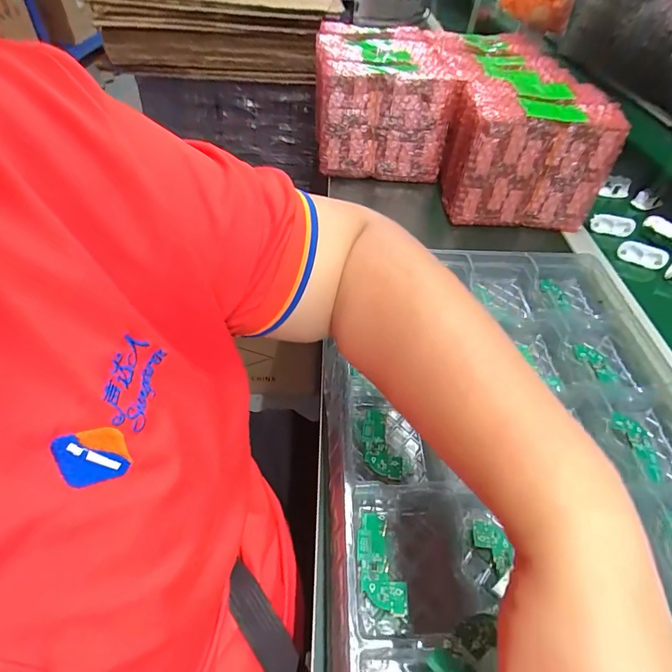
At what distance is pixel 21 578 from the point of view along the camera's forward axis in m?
0.145

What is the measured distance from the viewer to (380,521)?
29.3cm

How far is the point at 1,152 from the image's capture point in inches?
5.60

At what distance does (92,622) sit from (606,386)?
1.388 ft

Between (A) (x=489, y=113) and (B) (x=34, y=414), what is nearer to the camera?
(B) (x=34, y=414)

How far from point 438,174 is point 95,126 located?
23.71 inches

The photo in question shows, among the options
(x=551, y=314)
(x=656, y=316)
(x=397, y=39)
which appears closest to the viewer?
(x=551, y=314)

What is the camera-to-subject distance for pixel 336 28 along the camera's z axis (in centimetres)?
73.5

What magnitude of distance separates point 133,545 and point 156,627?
3.9 centimetres

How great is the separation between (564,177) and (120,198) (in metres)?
0.575

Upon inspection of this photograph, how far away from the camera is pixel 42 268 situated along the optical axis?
0.149 meters

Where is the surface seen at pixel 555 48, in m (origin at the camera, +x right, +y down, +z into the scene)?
(0.581, -0.762, 1.044)

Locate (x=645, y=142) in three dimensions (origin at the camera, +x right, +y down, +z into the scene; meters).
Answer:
(0.753, -0.470, 0.957)

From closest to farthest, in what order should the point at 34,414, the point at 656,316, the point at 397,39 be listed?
1. the point at 34,414
2. the point at 656,316
3. the point at 397,39

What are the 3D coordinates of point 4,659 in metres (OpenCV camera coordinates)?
(-0.117, 0.114, 0.139)

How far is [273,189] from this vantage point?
0.764 ft

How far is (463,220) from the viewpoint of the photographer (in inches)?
23.09

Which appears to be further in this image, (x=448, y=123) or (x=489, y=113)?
(x=448, y=123)

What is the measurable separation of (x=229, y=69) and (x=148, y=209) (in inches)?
34.28

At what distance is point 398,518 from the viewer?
11.72 inches

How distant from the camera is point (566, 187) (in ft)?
1.804

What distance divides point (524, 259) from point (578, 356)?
0.422 ft

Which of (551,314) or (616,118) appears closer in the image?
(551,314)
